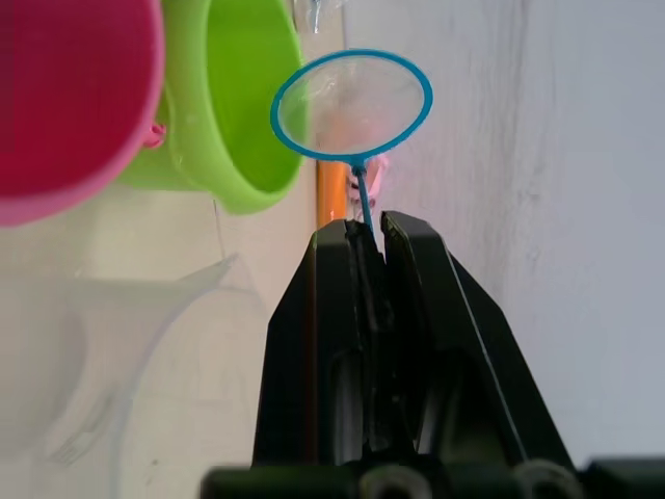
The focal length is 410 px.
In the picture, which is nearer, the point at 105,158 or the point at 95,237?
the point at 105,158

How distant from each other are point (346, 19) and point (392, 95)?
1.652ft

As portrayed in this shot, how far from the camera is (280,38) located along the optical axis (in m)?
0.229

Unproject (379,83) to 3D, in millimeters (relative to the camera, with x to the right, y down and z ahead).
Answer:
(21, -72, 181)

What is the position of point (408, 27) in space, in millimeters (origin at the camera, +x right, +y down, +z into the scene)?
(108, -309, 577)

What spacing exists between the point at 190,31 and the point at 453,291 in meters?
0.149

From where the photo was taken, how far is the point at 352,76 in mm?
184

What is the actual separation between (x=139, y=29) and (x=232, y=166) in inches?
2.39

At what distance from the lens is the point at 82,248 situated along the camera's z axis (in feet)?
0.686

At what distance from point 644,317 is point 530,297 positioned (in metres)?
0.152

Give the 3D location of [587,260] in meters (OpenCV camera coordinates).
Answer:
(0.375, 0.023, 0.594)

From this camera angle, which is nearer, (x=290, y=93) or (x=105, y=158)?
(x=105, y=158)

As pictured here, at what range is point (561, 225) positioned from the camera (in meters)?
0.598

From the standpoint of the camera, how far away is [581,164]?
563 millimetres

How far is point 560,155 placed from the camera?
0.571 m

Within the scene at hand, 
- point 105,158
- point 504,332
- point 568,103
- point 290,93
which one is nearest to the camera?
point 504,332

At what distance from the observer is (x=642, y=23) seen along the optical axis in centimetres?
47.8

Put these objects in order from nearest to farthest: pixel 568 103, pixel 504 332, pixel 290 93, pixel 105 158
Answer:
pixel 504 332
pixel 105 158
pixel 290 93
pixel 568 103

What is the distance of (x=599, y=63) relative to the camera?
51.8 cm

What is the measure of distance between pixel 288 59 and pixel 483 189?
46.9cm

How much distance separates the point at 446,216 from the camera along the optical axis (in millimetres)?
659

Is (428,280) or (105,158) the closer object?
(428,280)

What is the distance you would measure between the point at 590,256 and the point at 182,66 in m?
0.620
